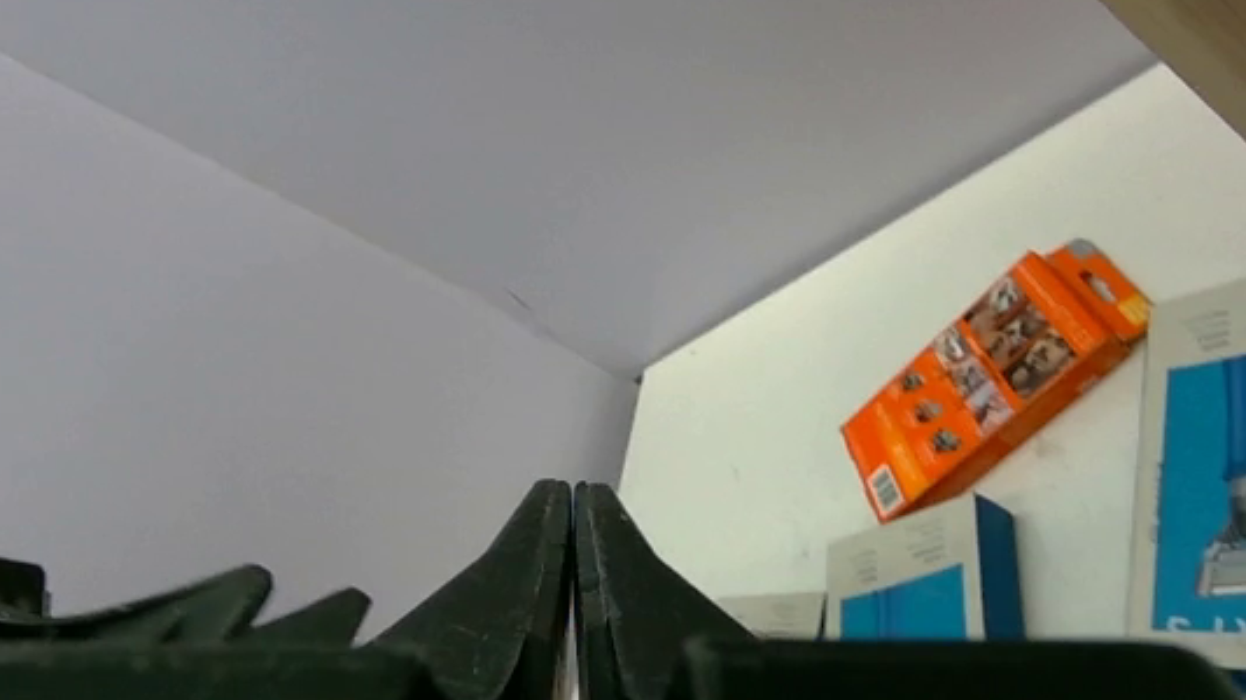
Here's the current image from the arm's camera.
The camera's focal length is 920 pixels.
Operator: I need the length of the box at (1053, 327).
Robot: 19.8 cm
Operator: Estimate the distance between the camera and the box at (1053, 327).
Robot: 53.0 cm
